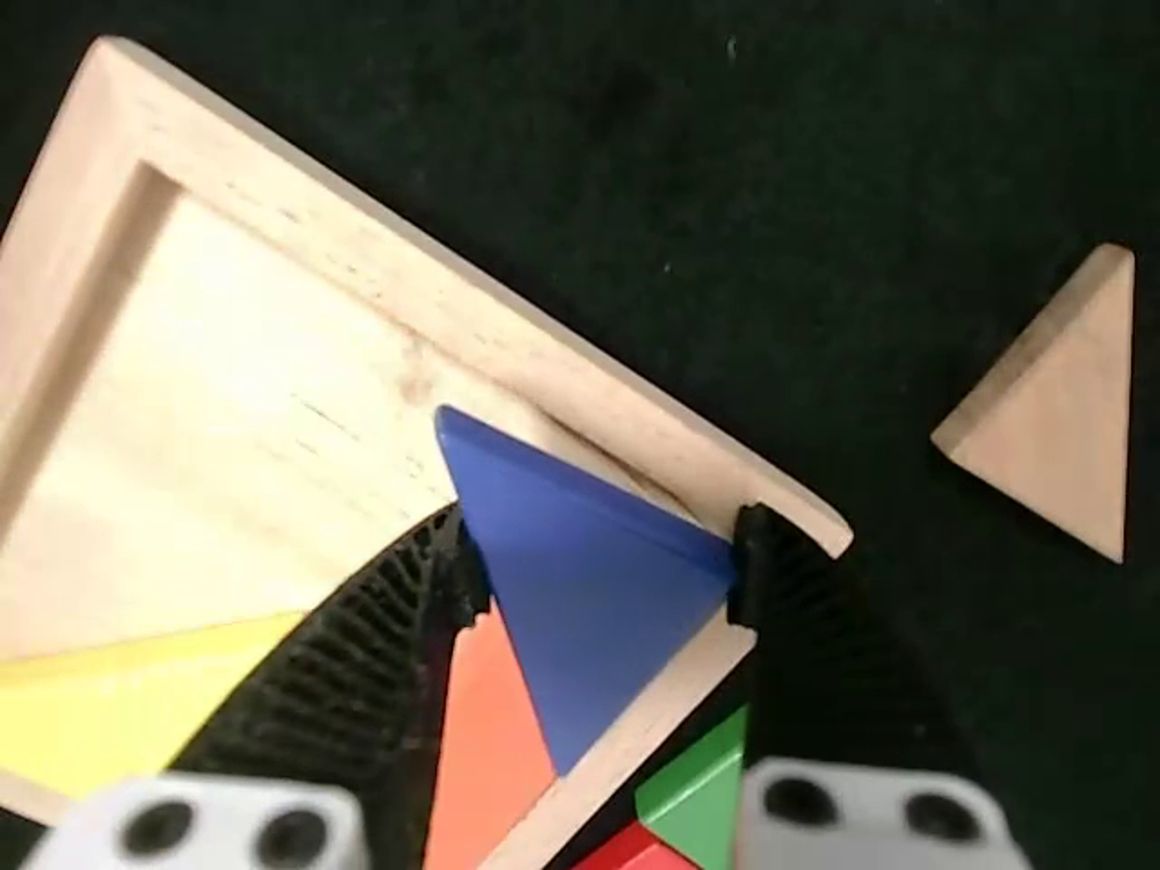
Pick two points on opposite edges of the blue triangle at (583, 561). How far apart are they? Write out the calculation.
Actual size ≈ 3.0 cm
Edge pixels: (495, 593), (688, 524)
Size in pixels = √((688 − 495)² + (593 − 524)²) = 205 px
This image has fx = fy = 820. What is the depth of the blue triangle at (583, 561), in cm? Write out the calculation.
Distance = focal length × actual size / size in pixels = 820 × 3.0 / 205 = 12.0 cm
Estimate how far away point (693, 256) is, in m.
0.118
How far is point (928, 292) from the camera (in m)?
0.120
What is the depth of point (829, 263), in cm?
11.9
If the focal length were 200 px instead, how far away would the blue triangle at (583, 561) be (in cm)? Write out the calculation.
Distance = focal length × actual size / size in pixels = 200 × 3.0 / 205 = 2.9 cm
